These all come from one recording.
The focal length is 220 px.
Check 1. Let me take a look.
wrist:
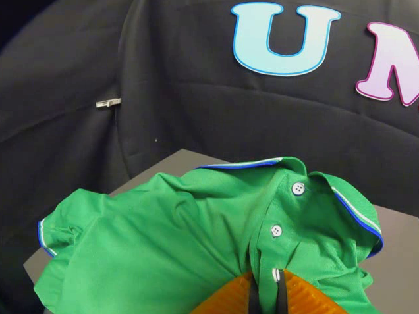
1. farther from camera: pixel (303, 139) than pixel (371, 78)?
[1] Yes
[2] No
1
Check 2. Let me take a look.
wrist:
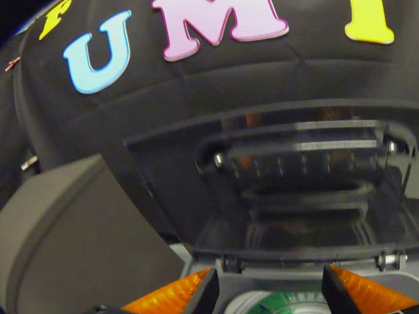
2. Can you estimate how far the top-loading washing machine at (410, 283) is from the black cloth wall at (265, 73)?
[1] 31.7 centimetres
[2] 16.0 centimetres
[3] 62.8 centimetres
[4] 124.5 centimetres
3
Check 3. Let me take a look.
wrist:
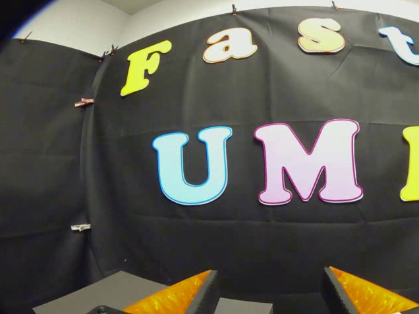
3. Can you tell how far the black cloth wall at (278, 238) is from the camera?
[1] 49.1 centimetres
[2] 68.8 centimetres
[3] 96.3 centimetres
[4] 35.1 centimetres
2
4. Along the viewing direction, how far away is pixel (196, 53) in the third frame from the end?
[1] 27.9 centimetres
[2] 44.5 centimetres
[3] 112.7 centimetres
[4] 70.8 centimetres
4
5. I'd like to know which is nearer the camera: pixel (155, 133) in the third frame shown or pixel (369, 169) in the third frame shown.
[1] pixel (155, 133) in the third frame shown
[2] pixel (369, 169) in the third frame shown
2
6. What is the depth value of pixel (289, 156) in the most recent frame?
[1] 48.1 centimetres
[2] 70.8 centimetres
2
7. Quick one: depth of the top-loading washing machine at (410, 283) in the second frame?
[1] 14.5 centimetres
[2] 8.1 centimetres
1
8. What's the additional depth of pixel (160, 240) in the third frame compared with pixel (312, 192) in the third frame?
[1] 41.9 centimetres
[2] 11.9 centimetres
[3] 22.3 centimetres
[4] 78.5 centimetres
3
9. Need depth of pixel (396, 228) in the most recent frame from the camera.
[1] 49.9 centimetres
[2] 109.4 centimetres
1
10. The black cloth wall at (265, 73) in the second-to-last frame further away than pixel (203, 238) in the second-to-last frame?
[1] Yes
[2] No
1
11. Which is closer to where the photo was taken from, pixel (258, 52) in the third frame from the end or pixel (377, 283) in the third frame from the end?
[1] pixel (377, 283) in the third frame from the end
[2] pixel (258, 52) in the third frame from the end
1
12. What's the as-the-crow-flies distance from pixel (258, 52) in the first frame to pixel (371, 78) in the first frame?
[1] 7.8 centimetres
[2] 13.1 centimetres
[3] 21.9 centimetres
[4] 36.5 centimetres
4
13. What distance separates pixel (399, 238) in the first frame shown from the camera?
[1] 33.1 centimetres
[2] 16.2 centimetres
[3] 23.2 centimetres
2
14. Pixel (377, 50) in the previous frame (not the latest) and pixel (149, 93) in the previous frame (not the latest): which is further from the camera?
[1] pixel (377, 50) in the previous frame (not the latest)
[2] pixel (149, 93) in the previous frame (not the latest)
2
